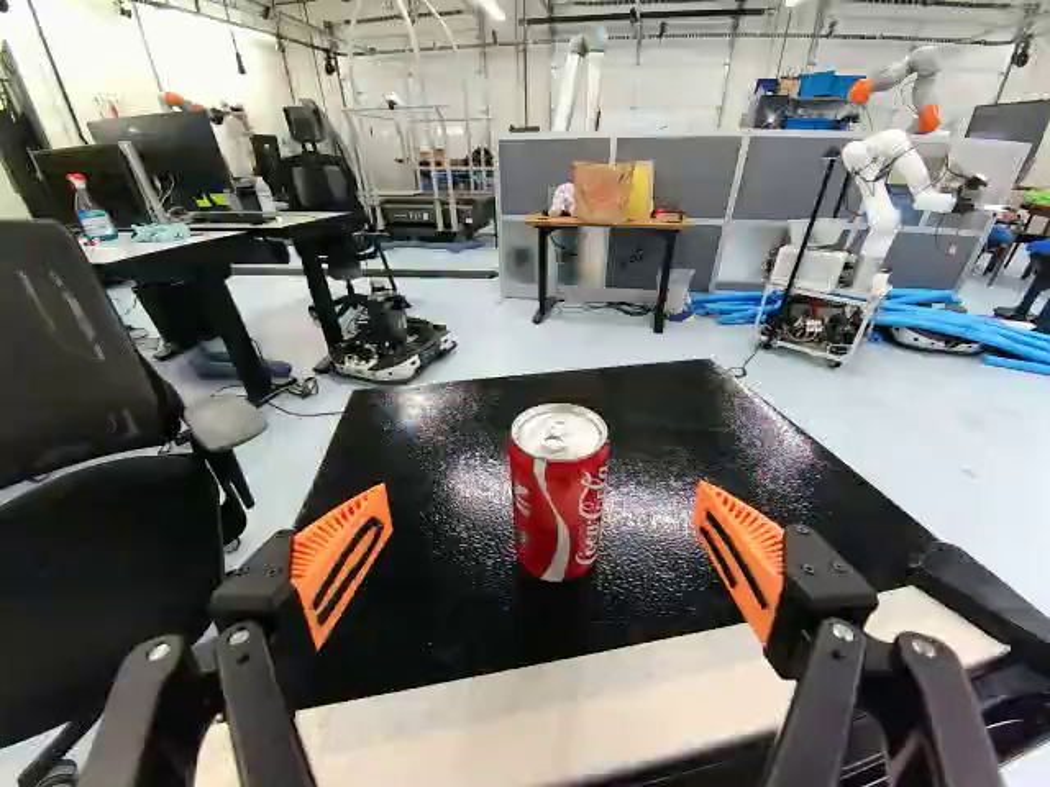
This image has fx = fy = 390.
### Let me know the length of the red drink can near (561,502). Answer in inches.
4.4 in

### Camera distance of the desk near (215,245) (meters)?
1.472 m

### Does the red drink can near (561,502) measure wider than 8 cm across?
no

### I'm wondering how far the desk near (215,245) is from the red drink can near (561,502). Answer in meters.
1.898 m

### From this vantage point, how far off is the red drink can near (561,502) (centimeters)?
21.1 cm

